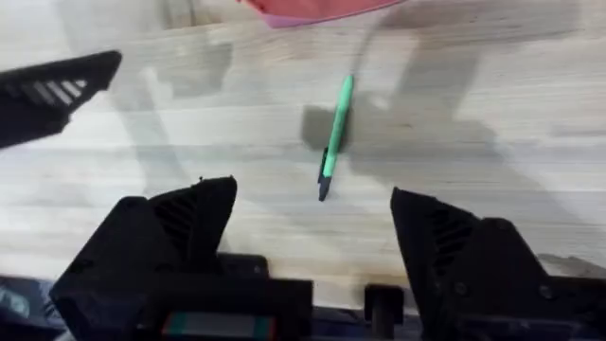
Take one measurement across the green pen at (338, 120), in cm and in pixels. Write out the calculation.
Actual size: about 14.5 cm
Opposite edges: (319, 199), (350, 75)
Apparent size = sqrt((350 - 319)^2 + (199 - 75)^2) = 128 px
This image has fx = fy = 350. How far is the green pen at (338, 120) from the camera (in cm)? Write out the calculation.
Distance from the camera = focal length * actual size / apparent size = 350 * 14.5 / 128 = 39.6 cm
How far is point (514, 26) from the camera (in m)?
0.310
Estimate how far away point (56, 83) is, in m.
0.212
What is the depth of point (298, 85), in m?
0.371
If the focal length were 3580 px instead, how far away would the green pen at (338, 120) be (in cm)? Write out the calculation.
Distance from the camera = focal length * actual size / apparent size = 3580 * 14.5 / 128 = 405.5 cm
